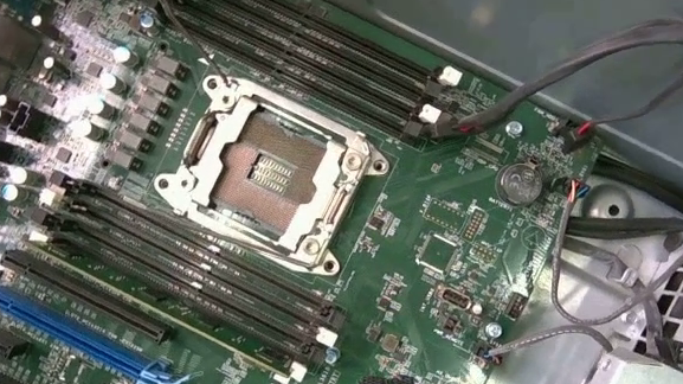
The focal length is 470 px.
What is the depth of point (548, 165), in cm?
23.4
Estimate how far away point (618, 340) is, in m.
0.248
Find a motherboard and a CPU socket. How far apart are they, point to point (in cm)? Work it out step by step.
Motherboard: pixel (232, 231), depth ≈ 23.5 cm
CPU socket: pixel (269, 174), depth ≈ 23.4 cm
Offset across the image ≈ 3.4 cm
Depth offset = 23.5 − 23.4 = 0.1 cm
Distance = √(offset across the image² + depth offset²) = √(3.4² + 0.1²) = 3.4 cm
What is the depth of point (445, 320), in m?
0.232
